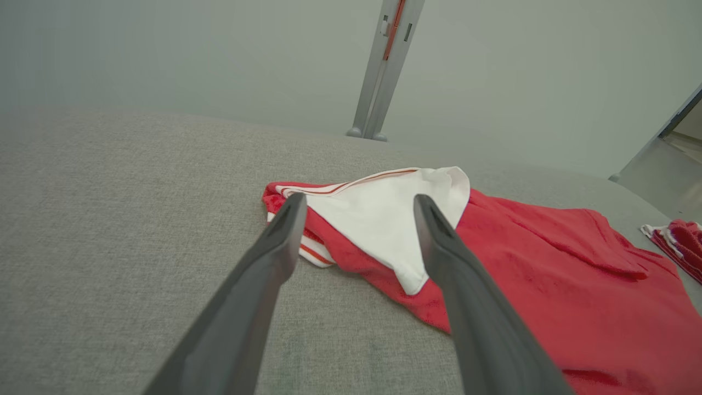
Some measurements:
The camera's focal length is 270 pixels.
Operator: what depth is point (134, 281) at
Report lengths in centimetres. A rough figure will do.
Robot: 16
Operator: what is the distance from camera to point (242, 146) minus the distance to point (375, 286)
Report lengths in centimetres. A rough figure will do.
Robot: 11
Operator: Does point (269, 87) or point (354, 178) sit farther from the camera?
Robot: point (269, 87)
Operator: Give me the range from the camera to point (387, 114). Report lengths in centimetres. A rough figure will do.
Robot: 68
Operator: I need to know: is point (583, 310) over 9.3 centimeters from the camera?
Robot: Yes
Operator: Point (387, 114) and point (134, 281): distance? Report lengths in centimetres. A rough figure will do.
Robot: 62
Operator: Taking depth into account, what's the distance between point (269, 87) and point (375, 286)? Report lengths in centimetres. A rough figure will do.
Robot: 55
